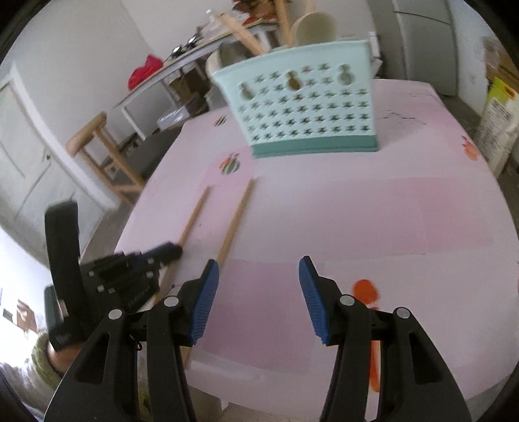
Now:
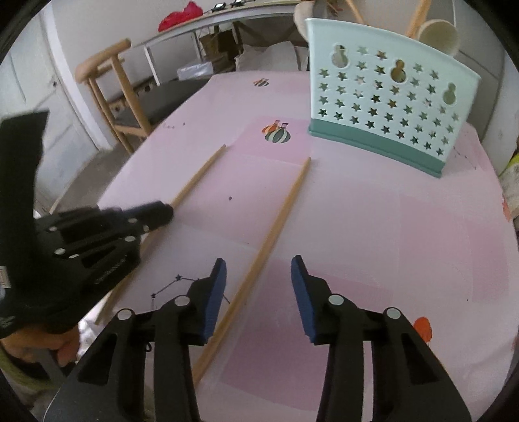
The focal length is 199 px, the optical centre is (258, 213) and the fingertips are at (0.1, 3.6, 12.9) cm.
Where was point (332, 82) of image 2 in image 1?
[251, 113]
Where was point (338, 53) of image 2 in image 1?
[243, 90]
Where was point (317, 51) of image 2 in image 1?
[230, 95]
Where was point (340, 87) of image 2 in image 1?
[258, 114]
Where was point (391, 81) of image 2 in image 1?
[291, 92]
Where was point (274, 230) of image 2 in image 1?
[227, 240]
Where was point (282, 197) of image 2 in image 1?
[233, 215]
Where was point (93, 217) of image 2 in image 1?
[121, 261]
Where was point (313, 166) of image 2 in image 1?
[257, 183]
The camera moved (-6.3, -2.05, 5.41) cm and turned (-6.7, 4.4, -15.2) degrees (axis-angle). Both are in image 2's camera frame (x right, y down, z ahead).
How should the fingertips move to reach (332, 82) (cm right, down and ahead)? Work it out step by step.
In image 1: (251, 113)
Lens distortion: too large to triangulate
Estimated depth ≈ 15.5 cm
Right of the camera ≈ 7.3 cm
Down from the camera ≈ -12.8 cm
From the fingertips = (right, down, depth) - fingertips = (7.3, -12.8, 15.5) - (0.1, 3.6, 12.9) = (7.2, -16.4, 2.6) cm
Would closing now pinch that exact spot? no
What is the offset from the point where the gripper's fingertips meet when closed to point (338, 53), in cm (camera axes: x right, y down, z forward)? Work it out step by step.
In image 1: (243, 90)
Lens distortion: too large to triangulate
Estimated depth ≈ 12.5 cm
Right of the camera ≈ 7.3 cm
Down from the camera ≈ -14.4 cm
From the fingertips = (right, down, depth) - fingertips = (7.3, -14.4, 12.5) - (0.1, 3.6, 12.9) = (7.2, -18.0, -0.4) cm
Would closing now pinch that exact spot? no
